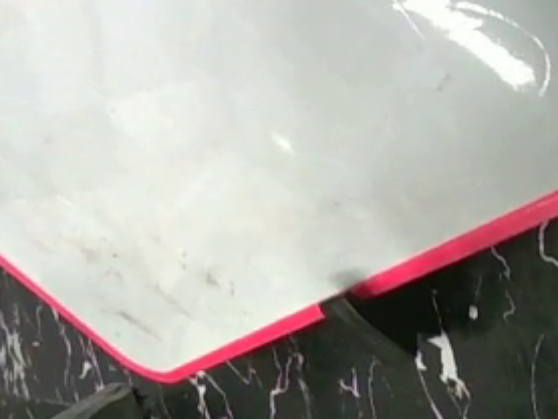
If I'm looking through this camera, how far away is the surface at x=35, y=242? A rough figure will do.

32 cm

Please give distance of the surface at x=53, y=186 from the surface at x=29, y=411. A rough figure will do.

36 cm

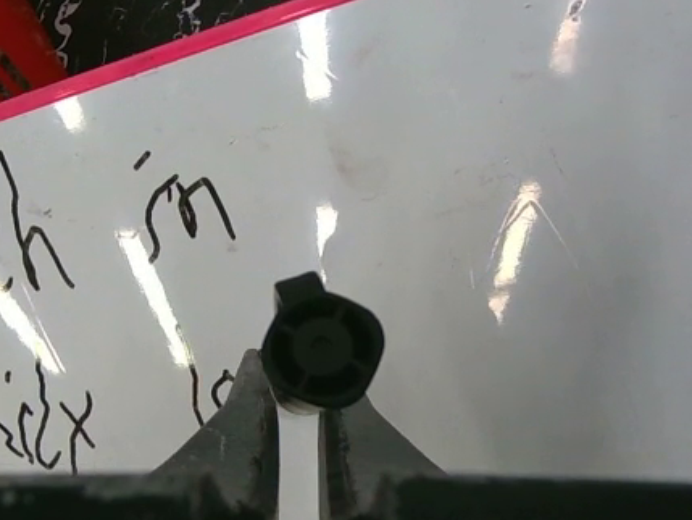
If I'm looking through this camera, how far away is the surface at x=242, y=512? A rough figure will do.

6 cm

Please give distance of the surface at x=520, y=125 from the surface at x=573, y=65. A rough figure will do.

2 cm

